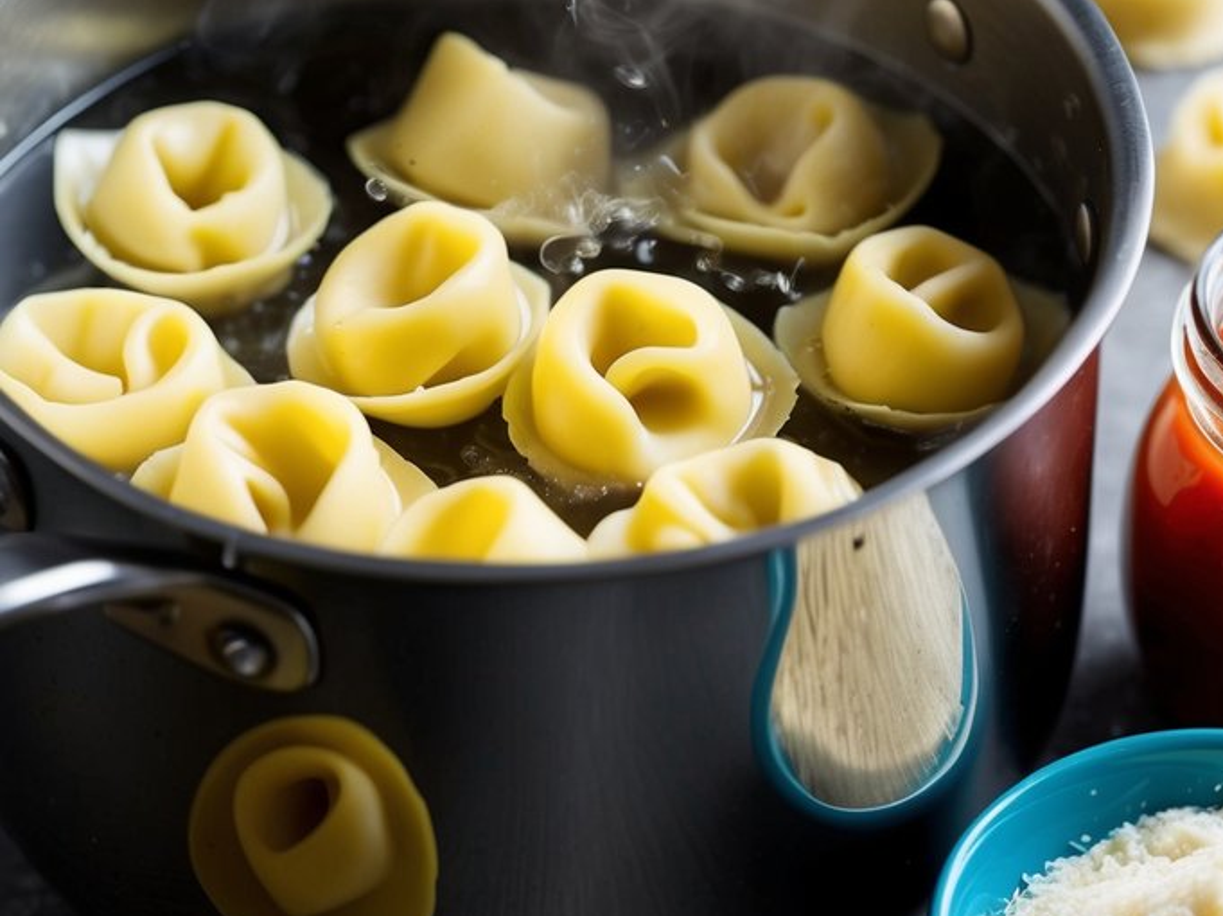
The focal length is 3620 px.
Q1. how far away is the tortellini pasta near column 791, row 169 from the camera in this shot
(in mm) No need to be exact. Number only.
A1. 651

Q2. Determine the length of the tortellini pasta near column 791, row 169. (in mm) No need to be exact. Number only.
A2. 56

